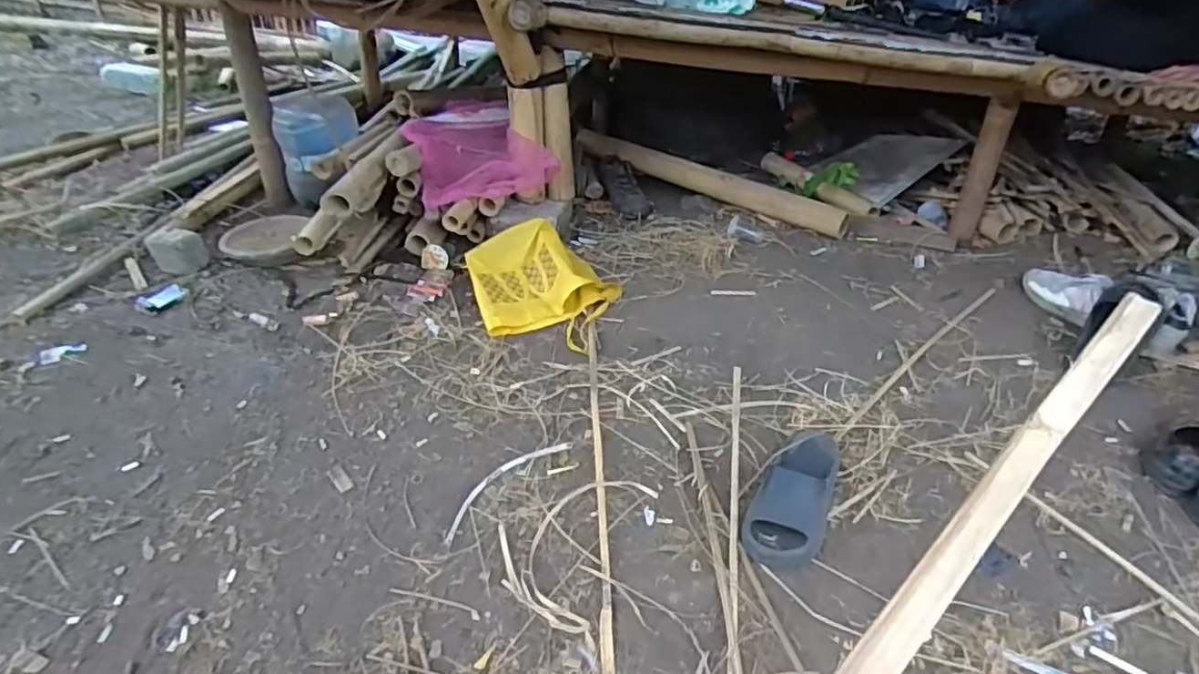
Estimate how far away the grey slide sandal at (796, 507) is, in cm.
107.6
